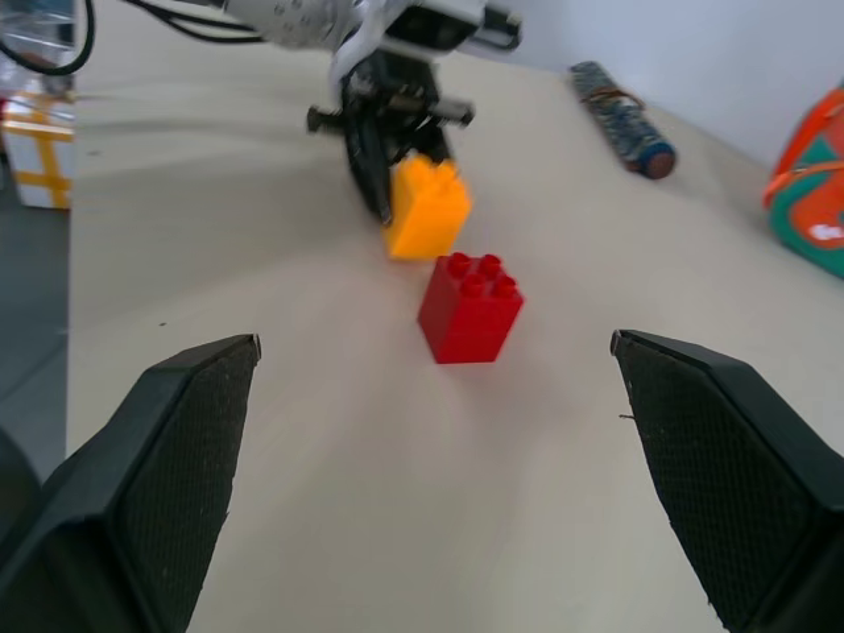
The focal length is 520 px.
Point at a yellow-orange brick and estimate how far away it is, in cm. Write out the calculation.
Pixel: (431, 203)
Edges: (420, 259), (436, 164)
Apparent size = √((436 − 420)² + (259 − 164)²) = 96 px
True size ≈ 5.2 cm
Depth = focal length × true size ÷ apparent size = 520 × 5.2 ÷ 96 = 28.2 cm
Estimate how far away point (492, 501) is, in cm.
19.2
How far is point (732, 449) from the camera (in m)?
0.068
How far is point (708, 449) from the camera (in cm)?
7.2
